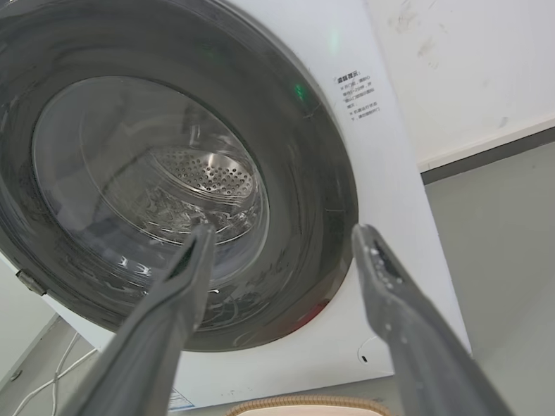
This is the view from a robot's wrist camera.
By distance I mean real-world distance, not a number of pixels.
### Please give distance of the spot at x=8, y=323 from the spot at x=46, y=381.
about 23.7 centimetres

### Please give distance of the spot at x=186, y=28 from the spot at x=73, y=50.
about 12.1 centimetres

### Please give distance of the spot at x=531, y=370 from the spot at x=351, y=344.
about 27.4 centimetres

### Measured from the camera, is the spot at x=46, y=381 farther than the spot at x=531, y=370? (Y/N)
Y

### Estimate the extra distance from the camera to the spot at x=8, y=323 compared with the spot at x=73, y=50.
about 82.3 centimetres

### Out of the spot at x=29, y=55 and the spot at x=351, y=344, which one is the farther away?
the spot at x=351, y=344

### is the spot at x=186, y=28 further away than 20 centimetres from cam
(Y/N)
Y

